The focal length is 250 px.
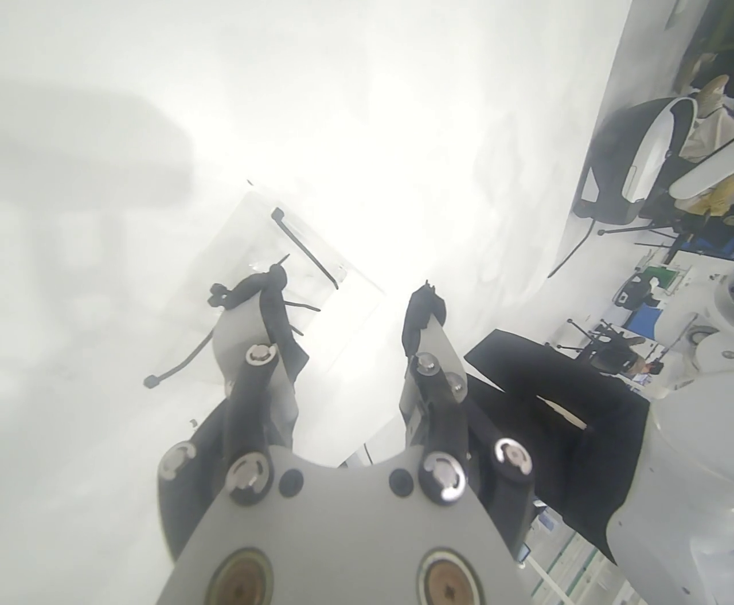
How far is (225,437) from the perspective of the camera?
0.066 meters

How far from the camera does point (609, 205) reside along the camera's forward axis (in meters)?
1.759

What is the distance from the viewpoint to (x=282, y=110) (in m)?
0.131

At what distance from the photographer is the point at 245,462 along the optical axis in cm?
5.7

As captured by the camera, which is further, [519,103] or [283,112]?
[519,103]

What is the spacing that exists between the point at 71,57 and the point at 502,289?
423 millimetres

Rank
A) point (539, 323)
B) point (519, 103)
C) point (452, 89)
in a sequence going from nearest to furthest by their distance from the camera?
point (452, 89) < point (519, 103) < point (539, 323)

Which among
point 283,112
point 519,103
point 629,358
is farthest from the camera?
point 629,358

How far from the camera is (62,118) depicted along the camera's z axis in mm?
95

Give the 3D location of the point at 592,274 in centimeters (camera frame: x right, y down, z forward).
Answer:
(277.0, -30.1, 296.4)

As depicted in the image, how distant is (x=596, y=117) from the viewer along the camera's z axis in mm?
303

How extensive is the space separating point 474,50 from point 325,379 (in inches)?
10.87

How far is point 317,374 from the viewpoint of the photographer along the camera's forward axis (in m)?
0.230

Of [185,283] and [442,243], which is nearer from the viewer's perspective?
[185,283]

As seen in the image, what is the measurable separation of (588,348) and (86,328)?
15.965ft

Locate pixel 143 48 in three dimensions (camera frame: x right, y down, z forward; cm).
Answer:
(-8.0, -9.7, 9.8)

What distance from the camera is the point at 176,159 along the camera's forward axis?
0.117 meters

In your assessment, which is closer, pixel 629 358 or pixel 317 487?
pixel 317 487

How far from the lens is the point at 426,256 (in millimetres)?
243

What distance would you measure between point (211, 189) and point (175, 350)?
9.6 cm

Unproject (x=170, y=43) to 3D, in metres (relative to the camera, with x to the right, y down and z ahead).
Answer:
(-0.072, -0.102, 0.101)

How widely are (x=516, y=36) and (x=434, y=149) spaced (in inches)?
3.96

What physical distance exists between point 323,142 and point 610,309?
5449 millimetres
